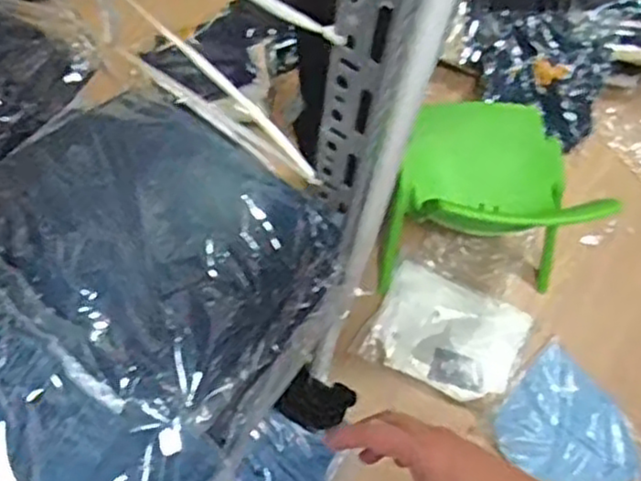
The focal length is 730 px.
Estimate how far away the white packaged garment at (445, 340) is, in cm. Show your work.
Endpoints: (380, 306), (513, 369)
Physical size ≈ 29.2 cm
Size in pixels = √((513 - 380)² + (369 - 306)²) = 147 px
Distance from the camera = focal length · physical size / size in pixels = 730 · 29.2 / 147 = 145.0 cm
